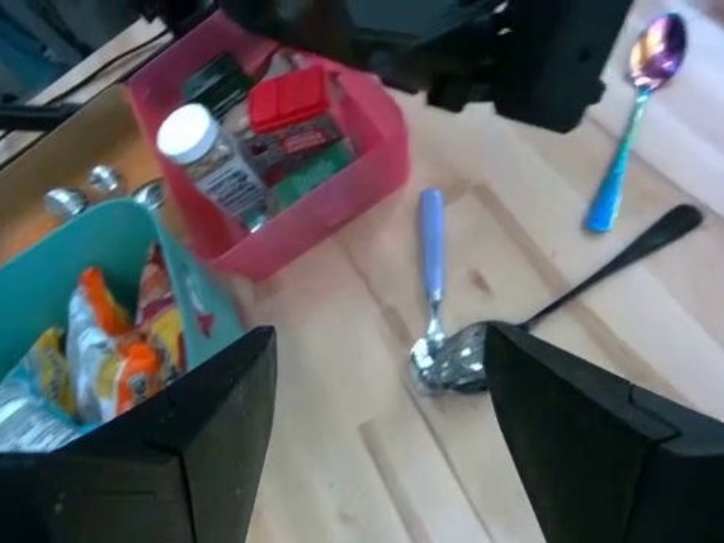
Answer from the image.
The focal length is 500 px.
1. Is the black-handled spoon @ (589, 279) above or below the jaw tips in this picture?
In the picture, the black-handled spoon @ (589, 279) is above the jaw tips.
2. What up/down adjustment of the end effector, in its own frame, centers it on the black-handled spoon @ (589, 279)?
It's 2.6 inches down.
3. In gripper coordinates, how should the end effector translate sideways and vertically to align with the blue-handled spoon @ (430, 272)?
You'd move 2.1 inches to the right and 2.9 inches down.
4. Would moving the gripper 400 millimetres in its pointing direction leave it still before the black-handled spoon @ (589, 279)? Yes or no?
no
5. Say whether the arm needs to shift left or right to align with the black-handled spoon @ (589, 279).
right
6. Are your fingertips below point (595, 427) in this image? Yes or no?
No.
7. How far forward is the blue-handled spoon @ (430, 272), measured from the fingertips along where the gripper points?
The blue-handled spoon @ (430, 272) is 9.6 inches ahead.
